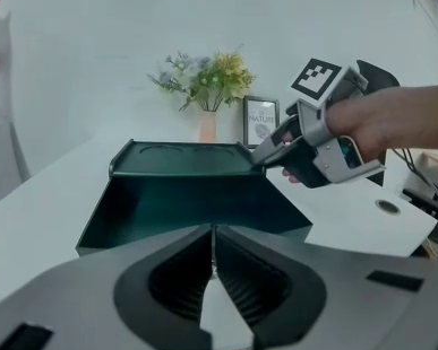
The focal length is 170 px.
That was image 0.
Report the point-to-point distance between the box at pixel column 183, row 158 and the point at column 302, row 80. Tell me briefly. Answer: They're about 8.8 in apart.
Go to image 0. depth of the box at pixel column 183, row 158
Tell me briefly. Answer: Roughly 11.6 in from the viewpoint.
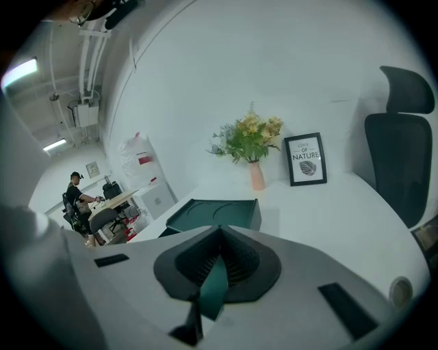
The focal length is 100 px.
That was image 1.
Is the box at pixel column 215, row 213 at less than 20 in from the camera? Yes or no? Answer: yes
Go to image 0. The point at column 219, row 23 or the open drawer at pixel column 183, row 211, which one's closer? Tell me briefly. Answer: The open drawer at pixel column 183, row 211 is closer.
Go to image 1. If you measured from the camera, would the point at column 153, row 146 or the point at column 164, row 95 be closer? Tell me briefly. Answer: The point at column 164, row 95 sits closer.
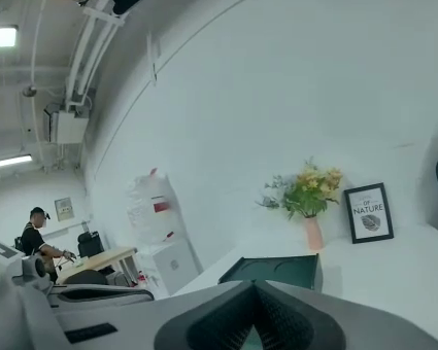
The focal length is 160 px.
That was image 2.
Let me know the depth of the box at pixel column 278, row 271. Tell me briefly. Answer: I'd say 12.4 in.
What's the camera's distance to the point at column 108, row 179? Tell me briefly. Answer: Looks like 84.4 in.
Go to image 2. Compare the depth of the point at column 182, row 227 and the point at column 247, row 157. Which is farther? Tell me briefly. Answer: The point at column 182, row 227, it's more distant.
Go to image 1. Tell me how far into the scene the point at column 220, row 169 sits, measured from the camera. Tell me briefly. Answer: Roughly 23.6 in from the viewpoint.
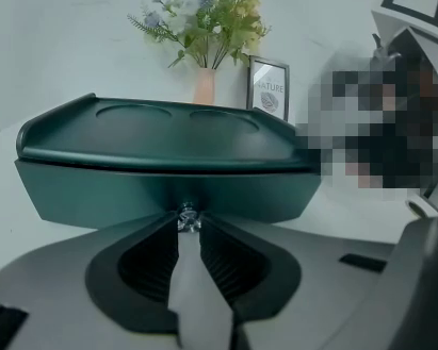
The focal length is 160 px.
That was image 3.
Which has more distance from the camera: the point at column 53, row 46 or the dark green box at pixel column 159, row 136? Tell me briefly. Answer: That's the point at column 53, row 46.
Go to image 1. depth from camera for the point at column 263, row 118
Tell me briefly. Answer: I'd estimate 15.6 in.
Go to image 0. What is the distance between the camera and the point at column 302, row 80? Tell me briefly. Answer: The camera is 7.4 in from the point at column 302, row 80.
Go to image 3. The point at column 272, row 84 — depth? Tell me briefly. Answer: Approximately 17.7 in.
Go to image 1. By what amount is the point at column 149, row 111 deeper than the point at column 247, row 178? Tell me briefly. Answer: 6.4 in farther.
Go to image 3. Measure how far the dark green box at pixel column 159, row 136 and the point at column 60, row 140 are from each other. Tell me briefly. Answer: I get 3.2 in.
